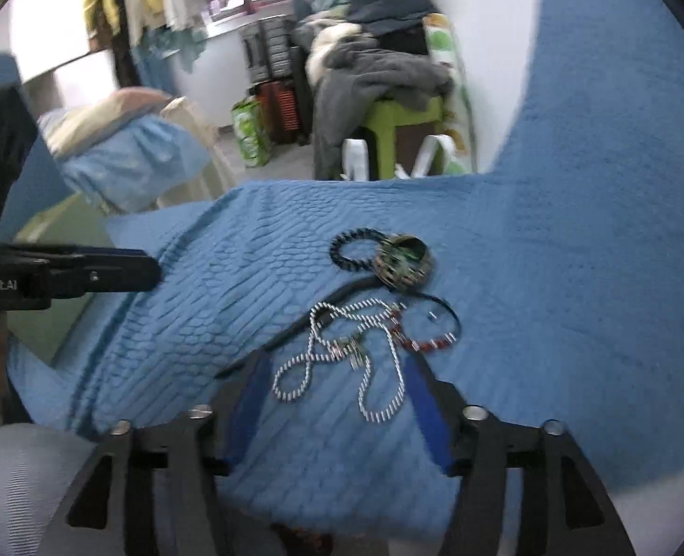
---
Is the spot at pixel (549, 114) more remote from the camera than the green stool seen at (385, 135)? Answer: no
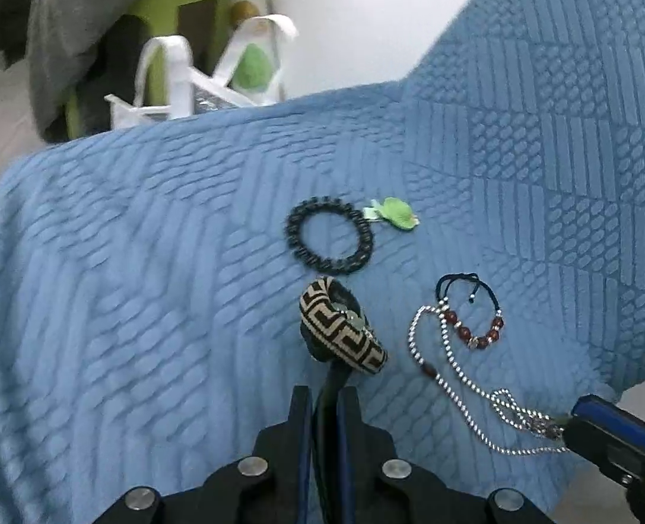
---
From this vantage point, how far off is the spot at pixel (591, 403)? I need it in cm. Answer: 12
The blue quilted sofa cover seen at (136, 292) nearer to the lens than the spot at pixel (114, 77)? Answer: yes
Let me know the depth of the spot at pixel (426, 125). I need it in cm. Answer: 29
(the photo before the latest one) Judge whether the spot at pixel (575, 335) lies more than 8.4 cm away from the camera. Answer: yes
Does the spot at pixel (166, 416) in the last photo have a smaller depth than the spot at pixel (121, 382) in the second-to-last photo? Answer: yes
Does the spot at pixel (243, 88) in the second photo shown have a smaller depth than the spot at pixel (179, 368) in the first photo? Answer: no
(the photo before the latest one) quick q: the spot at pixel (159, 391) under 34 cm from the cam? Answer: yes
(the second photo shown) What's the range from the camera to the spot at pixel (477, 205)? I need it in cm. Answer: 27
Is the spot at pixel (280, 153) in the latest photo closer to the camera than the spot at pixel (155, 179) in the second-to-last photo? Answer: yes
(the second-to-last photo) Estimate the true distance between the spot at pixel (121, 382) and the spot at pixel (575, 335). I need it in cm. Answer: 34
